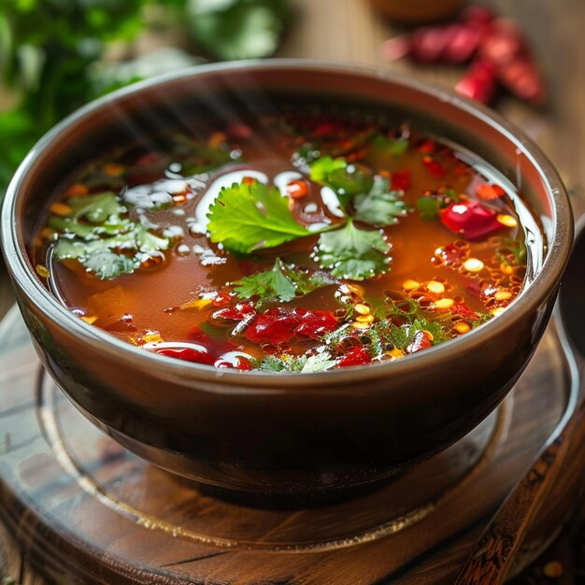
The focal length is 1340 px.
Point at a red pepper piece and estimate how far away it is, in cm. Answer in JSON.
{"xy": [469, 220], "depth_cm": 37.1}
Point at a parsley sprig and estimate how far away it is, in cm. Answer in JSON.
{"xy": [335, 242], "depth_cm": 36.3}
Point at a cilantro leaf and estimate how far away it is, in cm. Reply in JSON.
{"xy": [252, 218], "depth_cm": 36.0}
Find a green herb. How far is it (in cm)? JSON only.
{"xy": [104, 236], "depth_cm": 36.7}
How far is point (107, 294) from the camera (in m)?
0.349
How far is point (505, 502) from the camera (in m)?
0.353
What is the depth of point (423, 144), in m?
0.402
